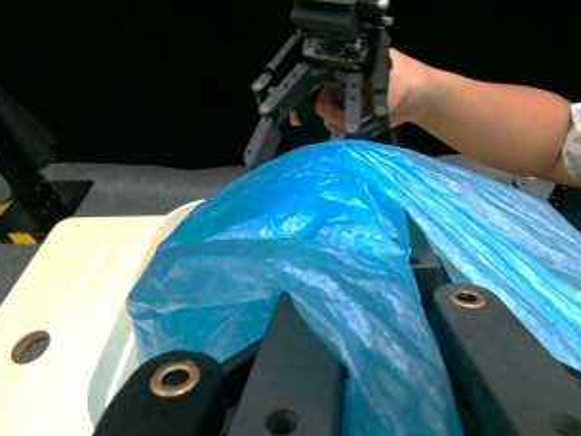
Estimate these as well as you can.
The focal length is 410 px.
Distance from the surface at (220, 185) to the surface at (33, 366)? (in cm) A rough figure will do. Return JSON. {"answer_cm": 110}
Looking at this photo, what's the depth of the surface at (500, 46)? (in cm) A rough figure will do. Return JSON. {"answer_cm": 110}
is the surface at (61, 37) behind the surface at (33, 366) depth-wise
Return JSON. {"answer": true}
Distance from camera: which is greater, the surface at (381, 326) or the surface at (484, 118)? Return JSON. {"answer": "surface at (484, 118)"}
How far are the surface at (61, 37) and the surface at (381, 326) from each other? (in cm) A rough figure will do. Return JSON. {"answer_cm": 157}
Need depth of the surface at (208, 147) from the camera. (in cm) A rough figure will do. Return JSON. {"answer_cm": 157}
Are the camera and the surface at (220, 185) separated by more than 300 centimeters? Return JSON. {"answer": false}
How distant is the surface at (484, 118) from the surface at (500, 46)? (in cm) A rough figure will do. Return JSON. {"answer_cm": 88}
